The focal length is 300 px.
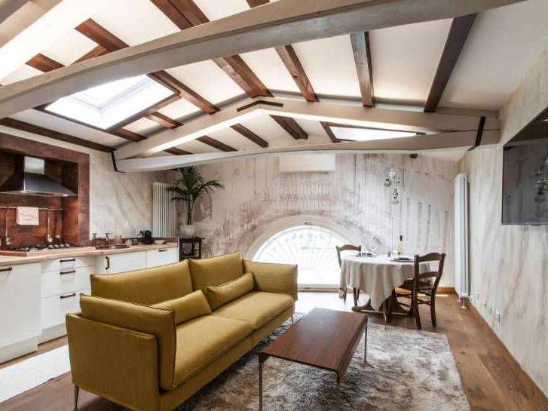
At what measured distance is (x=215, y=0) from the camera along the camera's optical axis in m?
2.29

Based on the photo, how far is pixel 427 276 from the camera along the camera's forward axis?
11.4 ft

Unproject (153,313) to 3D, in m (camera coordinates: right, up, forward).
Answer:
(-0.70, -0.63, 1.77)

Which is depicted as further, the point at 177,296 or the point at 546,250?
the point at 177,296

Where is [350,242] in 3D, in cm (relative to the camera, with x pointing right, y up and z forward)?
(141, -68, 555)

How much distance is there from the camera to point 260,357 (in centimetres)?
197

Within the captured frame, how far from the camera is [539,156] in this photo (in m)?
1.90

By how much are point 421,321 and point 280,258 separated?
2947 mm

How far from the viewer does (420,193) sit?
17.1ft

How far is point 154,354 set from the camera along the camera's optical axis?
171 cm

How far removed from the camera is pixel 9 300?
281cm

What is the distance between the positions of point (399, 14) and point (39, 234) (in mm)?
4808

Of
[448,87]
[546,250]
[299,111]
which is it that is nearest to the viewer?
[546,250]

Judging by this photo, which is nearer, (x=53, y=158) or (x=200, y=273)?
(x=200, y=273)

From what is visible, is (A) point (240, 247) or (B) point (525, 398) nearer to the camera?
(B) point (525, 398)

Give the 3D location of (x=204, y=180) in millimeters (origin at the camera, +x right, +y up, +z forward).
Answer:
(-1465, 527, 6429)

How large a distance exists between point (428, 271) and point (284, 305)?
1.92m

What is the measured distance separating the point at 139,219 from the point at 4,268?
2703 millimetres

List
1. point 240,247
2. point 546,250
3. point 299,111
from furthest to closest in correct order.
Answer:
point 240,247
point 299,111
point 546,250

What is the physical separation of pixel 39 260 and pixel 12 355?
86 cm

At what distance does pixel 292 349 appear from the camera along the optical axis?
6.71 feet

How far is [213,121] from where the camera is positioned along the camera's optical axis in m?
4.12

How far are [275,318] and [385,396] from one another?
1.24 m
